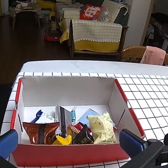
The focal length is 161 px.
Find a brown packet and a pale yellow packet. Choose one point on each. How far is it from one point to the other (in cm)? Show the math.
Brown packet: at (39, 132), depth ~ 35.5 cm
Pale yellow packet: at (102, 127), depth ~ 33.4 cm
Gap in the image plane ~ 13.8 cm
Depth gap = 35.5 - 33.4 = 2.1 cm
Straight-line distance = sqrt(gap in the image plane**2 + depth gap**2) = sqrt(13.8**2 + 2.1**2) = 14.0 cm
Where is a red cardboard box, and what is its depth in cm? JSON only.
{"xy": [70, 155], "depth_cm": 30.8}
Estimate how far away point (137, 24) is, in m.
2.09
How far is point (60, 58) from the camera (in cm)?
223.6
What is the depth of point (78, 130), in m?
0.39
